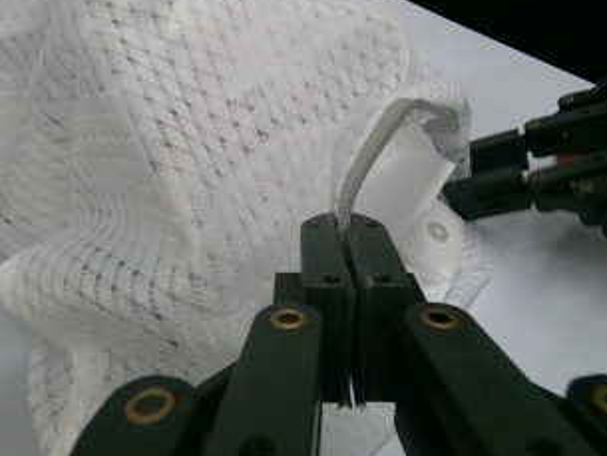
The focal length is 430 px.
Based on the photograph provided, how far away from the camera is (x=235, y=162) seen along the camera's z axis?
15.9 cm

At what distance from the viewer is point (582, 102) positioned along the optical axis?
0.222 metres

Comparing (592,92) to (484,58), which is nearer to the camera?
(592,92)

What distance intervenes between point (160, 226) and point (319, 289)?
0.086 meters

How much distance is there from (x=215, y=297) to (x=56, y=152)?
0.303 feet

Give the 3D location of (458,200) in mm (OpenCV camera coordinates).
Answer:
(80, -14, 223)

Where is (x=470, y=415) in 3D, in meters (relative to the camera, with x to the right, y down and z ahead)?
(0.020, 0.022, 0.051)

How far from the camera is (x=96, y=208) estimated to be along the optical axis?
0.164 meters

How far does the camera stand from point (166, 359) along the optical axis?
14.5 centimetres

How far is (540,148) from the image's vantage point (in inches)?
9.05

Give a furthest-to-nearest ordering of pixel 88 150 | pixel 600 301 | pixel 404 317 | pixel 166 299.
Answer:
pixel 600 301, pixel 88 150, pixel 166 299, pixel 404 317

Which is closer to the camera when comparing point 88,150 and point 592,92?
point 88,150

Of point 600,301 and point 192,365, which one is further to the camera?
point 600,301

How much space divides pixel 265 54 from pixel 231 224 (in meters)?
0.070

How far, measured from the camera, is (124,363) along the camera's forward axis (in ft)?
0.478

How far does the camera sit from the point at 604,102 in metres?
0.214

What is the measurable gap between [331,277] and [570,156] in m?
0.200

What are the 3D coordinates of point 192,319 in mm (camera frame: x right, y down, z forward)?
(-36, 30, 140)

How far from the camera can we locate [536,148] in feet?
0.756

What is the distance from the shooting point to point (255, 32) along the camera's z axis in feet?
0.560

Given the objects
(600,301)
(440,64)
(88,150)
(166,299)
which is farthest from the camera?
(440,64)

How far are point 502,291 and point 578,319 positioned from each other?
35mm

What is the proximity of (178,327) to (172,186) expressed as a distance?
0.154 ft
